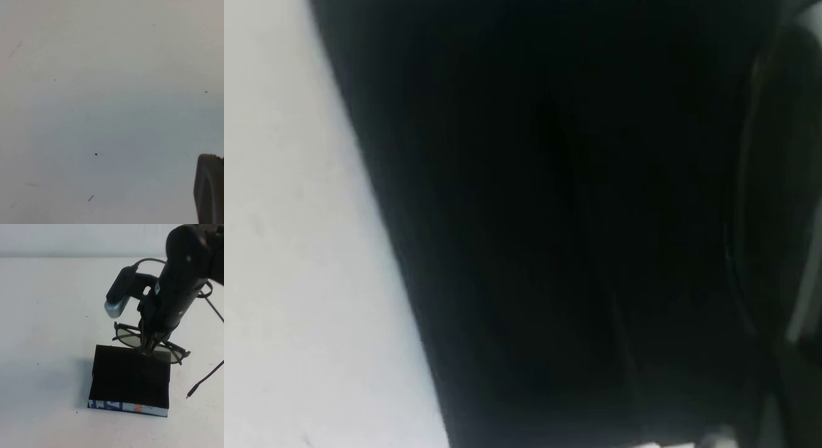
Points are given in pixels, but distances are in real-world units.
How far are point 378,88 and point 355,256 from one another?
65 mm

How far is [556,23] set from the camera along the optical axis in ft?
0.737

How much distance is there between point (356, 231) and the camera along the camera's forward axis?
0.259m

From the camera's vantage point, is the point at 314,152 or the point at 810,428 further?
the point at 314,152

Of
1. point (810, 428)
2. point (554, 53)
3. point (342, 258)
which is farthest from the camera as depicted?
point (342, 258)

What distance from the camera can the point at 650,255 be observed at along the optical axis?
0.765 feet

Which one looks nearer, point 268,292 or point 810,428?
point 810,428

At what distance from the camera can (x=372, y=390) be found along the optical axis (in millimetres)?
268

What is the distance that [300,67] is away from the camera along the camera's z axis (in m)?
0.248

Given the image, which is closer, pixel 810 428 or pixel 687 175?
pixel 810 428

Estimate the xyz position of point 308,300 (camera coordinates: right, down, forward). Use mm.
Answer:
(-75, 27, 261)

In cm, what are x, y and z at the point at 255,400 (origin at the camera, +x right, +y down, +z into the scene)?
(-9.5, 6.3, 26.3)

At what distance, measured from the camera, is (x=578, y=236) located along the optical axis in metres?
0.231

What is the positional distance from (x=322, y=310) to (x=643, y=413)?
0.381 feet

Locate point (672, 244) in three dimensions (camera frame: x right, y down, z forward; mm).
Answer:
(47, 6, 233)

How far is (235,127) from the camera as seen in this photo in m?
0.249

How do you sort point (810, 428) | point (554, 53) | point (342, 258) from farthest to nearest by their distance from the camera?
point (342, 258)
point (554, 53)
point (810, 428)

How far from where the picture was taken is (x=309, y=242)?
25.8 centimetres

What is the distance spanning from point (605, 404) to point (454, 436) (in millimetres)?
49

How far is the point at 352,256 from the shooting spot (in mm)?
261

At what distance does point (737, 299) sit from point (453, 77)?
11.2 centimetres

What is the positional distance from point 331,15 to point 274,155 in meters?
0.055
